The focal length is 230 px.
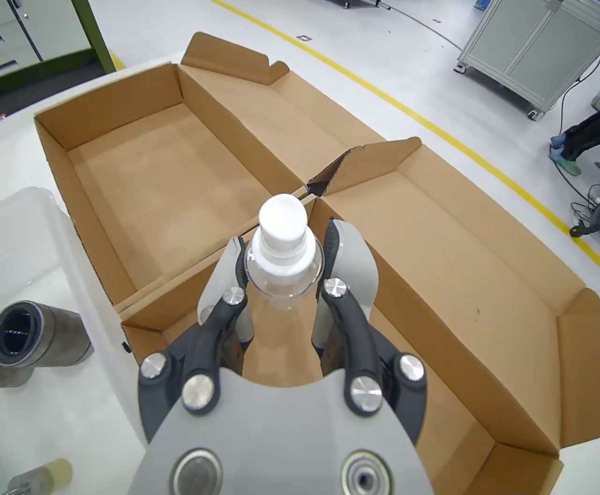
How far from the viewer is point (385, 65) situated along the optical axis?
6.260ft

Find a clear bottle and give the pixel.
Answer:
[281, 220]

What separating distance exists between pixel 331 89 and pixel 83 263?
6.059 ft

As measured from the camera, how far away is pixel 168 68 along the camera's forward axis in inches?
13.40

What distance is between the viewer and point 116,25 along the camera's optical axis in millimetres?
1759

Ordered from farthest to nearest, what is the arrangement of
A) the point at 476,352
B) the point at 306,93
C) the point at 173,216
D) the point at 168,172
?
the point at 306,93
the point at 168,172
the point at 173,216
the point at 476,352

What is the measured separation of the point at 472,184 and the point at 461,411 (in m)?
0.308

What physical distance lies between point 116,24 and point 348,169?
286.6cm

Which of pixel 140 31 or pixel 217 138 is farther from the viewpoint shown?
pixel 140 31

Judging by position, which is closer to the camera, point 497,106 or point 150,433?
point 150,433

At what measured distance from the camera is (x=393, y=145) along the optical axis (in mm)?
295

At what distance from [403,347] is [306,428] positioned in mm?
241

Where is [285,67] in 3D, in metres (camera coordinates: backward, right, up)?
(-0.471, -0.013, 0.373)

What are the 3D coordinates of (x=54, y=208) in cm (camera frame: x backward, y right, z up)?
(-18.1, -20.3, 2.7)

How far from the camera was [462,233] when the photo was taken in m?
0.317

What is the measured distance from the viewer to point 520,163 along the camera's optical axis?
1.499 meters

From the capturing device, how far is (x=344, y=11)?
98.60 inches

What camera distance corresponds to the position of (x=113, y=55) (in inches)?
59.46
